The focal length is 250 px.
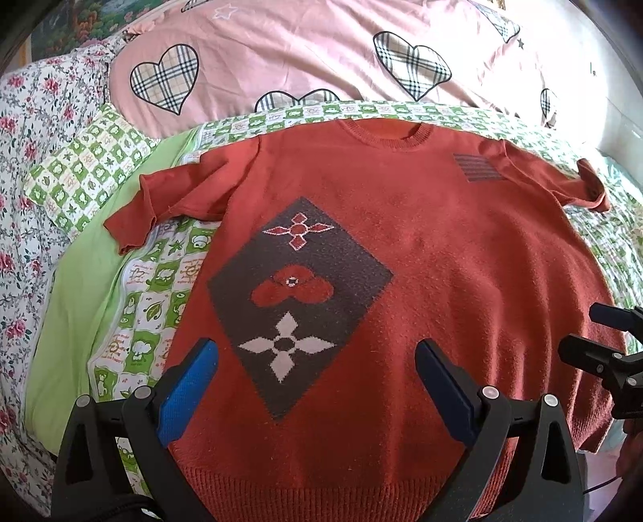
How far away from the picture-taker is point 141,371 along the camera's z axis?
0.173 metres

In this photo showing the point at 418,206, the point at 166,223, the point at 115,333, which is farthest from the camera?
the point at 166,223

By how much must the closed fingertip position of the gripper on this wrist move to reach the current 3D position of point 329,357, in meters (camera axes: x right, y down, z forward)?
(0.010, 0.029, 0.041)

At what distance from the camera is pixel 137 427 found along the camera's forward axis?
48 mm

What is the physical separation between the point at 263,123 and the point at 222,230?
323 mm

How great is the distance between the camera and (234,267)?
0.785ft

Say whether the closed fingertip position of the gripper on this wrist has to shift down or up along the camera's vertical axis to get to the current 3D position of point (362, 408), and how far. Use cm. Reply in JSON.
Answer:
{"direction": "down", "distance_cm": 5.6}

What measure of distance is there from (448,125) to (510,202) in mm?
264

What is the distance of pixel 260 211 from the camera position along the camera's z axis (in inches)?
11.38

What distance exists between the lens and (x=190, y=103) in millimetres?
456

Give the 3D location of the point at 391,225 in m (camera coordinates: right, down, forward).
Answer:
(0.082, -0.048, 0.259)

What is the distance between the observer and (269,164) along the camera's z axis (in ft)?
1.131

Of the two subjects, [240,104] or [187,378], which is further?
[240,104]

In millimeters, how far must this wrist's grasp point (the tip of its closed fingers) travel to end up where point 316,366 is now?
50

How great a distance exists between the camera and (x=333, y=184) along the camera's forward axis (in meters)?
0.308

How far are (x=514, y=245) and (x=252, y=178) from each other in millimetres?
348

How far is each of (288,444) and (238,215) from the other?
0.248m

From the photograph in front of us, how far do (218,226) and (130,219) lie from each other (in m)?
0.173

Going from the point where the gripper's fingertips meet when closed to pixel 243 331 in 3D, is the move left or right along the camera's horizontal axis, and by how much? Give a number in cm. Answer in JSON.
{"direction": "left", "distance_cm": 5.9}

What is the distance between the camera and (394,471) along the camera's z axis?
11.2cm

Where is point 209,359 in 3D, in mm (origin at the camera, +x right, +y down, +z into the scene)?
(-50, 41, 102)

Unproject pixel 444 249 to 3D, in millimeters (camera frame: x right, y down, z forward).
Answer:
(132, -22, 232)

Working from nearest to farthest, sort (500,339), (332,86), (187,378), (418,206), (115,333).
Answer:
(187,378)
(500,339)
(115,333)
(418,206)
(332,86)

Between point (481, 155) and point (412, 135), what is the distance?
13.4 centimetres

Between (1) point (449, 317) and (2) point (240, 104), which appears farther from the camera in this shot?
(2) point (240, 104)

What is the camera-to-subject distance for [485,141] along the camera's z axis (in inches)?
13.70

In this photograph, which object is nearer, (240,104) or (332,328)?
(332,328)
